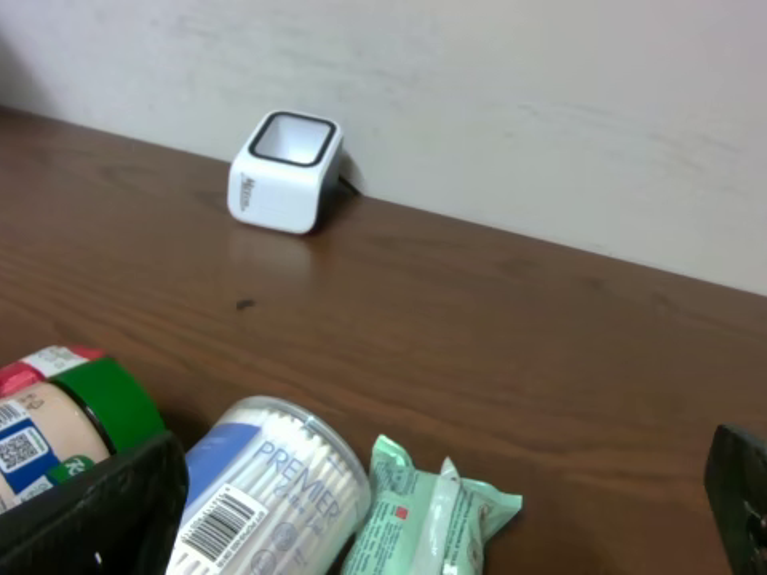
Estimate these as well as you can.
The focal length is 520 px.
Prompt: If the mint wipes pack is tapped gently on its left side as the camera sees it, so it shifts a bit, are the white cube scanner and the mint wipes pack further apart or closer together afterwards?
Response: further apart

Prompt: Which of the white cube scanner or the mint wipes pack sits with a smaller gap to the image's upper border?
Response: the white cube scanner

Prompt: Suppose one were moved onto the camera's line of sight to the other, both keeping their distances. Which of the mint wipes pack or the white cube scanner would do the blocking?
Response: the mint wipes pack

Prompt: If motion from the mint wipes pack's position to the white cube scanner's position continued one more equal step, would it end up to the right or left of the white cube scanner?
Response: left

